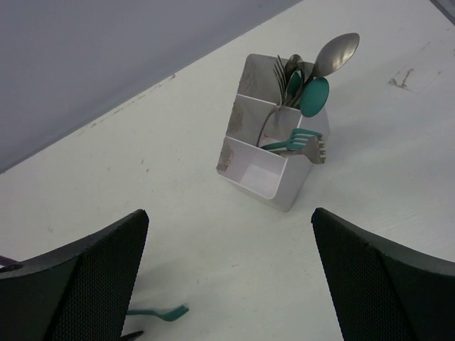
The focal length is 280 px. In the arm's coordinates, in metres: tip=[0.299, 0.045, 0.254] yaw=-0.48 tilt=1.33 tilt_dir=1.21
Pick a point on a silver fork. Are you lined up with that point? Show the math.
Silver fork: at (313, 150)
Going straight down, the gripper lands at: (317, 262)
Error right in the picture ≈ 0.032 m
Error up in the picture ≈ 0.083 m
Picture right, in the arm's axes = (cos(yaw), sin(yaw)) = (cos(-0.48), sin(-0.48)) = (0.887, -0.462)
Picture up, in the arm's axes = (-sin(yaw), cos(yaw)) = (0.462, 0.887)
Move = error right × picture right + error up × picture up = 0.032 × (0.887, -0.462) + 0.083 × (0.462, 0.887) = (0.067, 0.059) m
Target = tip + move = (0.299, 0.045) + (0.067, 0.059) = (0.366, 0.104) m
Length of the move = √(0.067² + 0.059²) = 0.089 m
Lined up (within 0.02 m)? 0.089 ≥ 0.02, so no
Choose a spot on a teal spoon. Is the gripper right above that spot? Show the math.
Teal spoon: at (315, 95)
Going straight down, the gripper lands at: (317, 262)
Error right in the picture ≈ 0.042 m
Error up in the picture ≈ 0.141 m
Picture right, in the arm's axes = (cos(yaw), sin(yaw)) = (cos(-0.48), sin(-0.48)) = (0.887, -0.462)
Picture up, in the arm's axes = (-sin(yaw), cos(yaw)) = (0.462, 0.887)
Move = error right × picture right + error up × picture up = 0.042 × (0.887, -0.462) + 0.141 × (0.462, 0.887) = (0.102, 0.106) m
Target = tip + move = (0.299, 0.045) + (0.102, 0.106) = (0.401, 0.151) m
Length of the move = √(0.102² + 0.106²) = 0.147 m
Lined up (within 0.02 m)? 0.147 ≥ 0.02, so no
